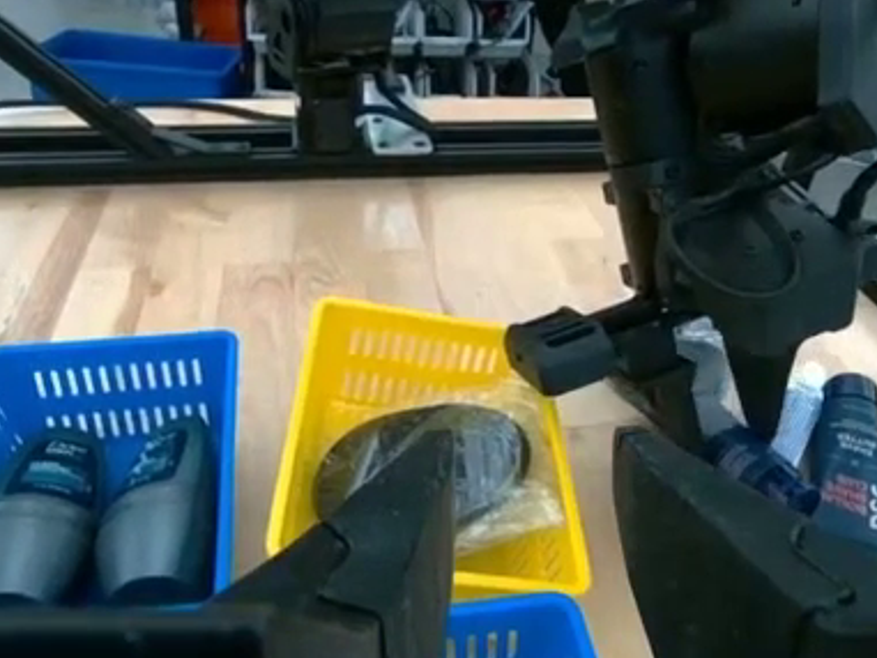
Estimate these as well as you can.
Seen from the wrist camera, is moving the dark bottle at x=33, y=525 toward the back yellow tray at x=387, y=357 a move to the right or to the left?
Answer:
right
In the wrist camera image, which vertical direction is the back yellow tray at x=387, y=357 from the dark bottle? Reply with down or up.
Answer:
up
Would the gripper fingertips undershoot the back yellow tray at x=387, y=357 given a forward move of 440 millimeters? (Y/N)
Answer:
N
